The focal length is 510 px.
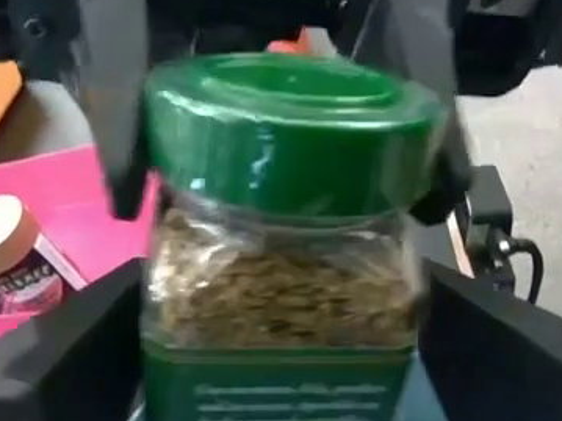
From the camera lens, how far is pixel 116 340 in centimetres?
8.2

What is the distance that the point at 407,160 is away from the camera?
0.069 metres

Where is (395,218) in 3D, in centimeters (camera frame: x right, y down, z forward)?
(1.6, 0.1, 7.6)

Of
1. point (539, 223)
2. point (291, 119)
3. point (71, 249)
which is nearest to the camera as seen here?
point (291, 119)

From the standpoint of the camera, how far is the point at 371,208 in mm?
69

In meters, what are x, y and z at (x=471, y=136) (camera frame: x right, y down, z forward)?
(0.566, -0.222, 1.561)

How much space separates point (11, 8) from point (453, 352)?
0.398 feet

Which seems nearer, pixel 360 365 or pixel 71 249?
pixel 360 365

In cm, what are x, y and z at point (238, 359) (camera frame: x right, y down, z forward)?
(-0.6, 2.1, 7.4)

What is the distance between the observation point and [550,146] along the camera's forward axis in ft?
4.823

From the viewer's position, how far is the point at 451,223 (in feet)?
1.304

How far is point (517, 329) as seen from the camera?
7.6cm

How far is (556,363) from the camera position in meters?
0.068

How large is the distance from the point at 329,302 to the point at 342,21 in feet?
0.305

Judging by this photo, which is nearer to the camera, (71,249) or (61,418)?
(61,418)

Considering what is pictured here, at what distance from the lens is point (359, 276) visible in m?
0.074

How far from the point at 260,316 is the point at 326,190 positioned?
0.069 feet

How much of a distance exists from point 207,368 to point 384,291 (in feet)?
0.091

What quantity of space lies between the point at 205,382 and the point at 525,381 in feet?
0.147

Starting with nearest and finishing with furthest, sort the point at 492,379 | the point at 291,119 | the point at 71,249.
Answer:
1. the point at 291,119
2. the point at 492,379
3. the point at 71,249

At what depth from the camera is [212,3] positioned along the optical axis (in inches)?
5.23

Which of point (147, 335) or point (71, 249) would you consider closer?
point (147, 335)
